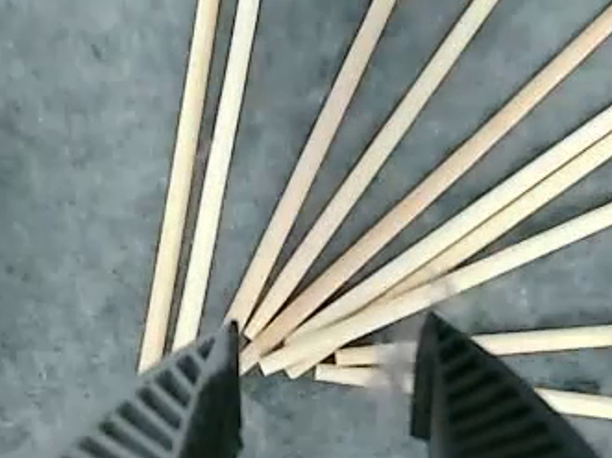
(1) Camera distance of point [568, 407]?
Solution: The depth is 8.1 in.
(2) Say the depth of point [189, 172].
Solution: Somewhere near 7.5 in.
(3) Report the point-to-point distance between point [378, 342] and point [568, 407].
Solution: It's about 1.9 in.
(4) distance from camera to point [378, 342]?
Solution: Around 8.0 in.
